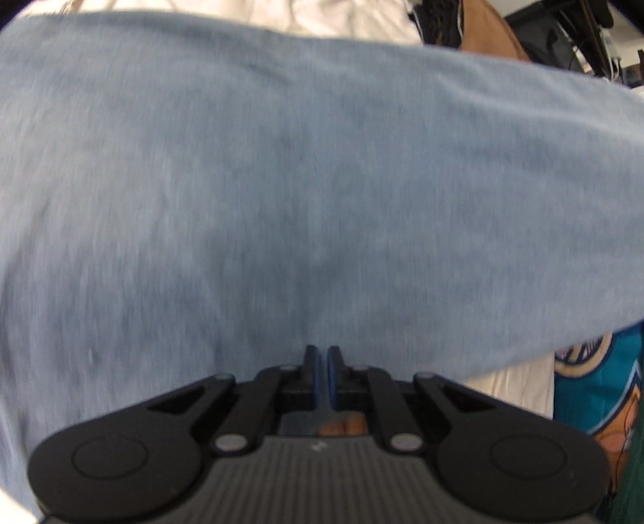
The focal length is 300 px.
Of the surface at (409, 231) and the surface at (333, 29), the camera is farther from the surface at (333, 29).
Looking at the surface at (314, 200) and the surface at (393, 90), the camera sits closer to the surface at (314, 200).
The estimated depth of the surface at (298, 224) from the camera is 154 millimeters.
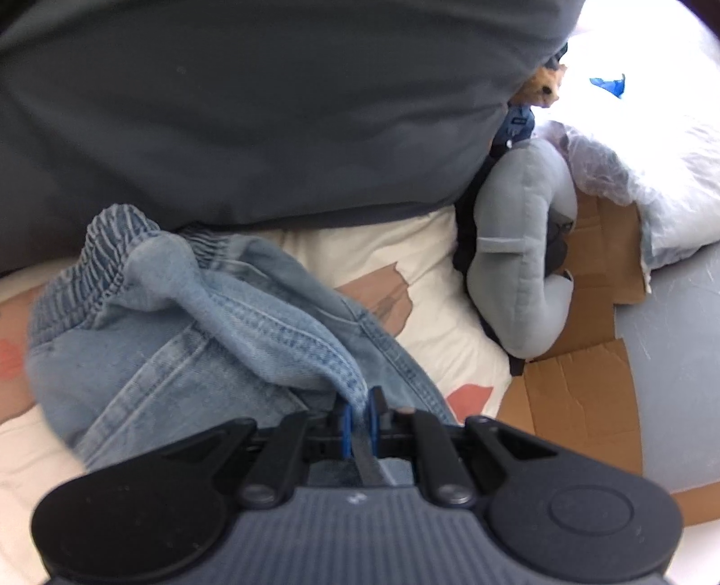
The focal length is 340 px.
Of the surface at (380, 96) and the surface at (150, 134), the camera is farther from the surface at (380, 96).
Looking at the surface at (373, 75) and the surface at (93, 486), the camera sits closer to the surface at (93, 486).
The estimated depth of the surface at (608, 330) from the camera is 425 millimeters.
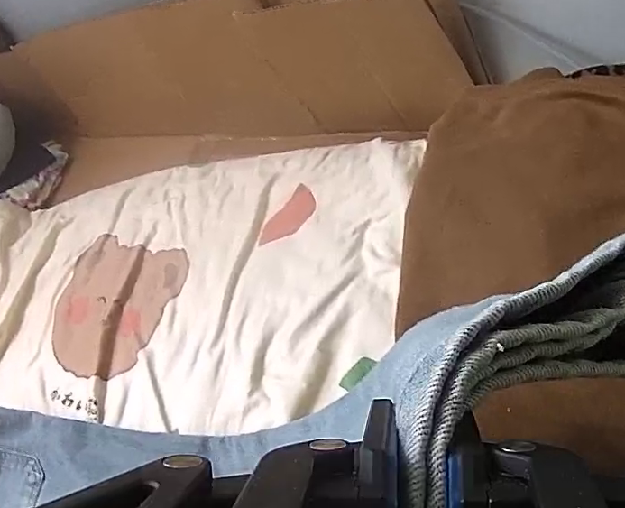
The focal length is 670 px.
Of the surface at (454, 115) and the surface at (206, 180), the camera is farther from the surface at (206, 180).
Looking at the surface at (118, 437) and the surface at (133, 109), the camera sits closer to the surface at (118, 437).
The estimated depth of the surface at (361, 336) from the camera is 623 millimeters.
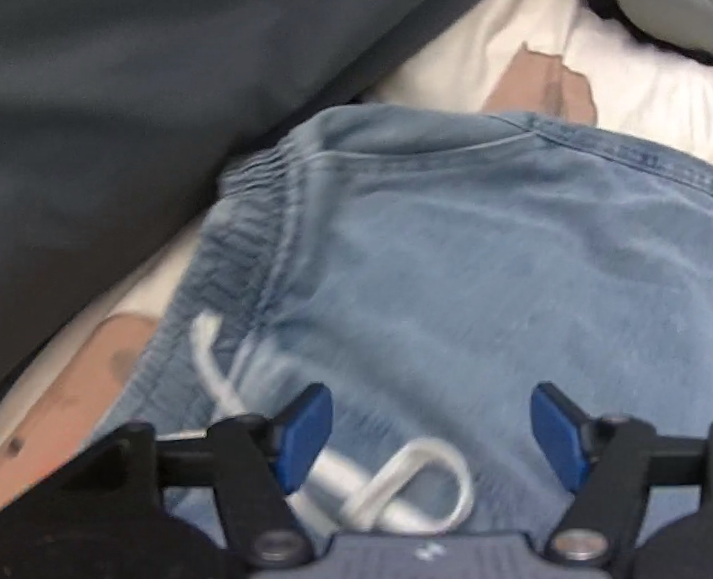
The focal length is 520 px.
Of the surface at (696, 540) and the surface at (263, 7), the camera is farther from the surface at (263, 7).
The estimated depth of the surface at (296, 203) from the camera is 241 millimeters.
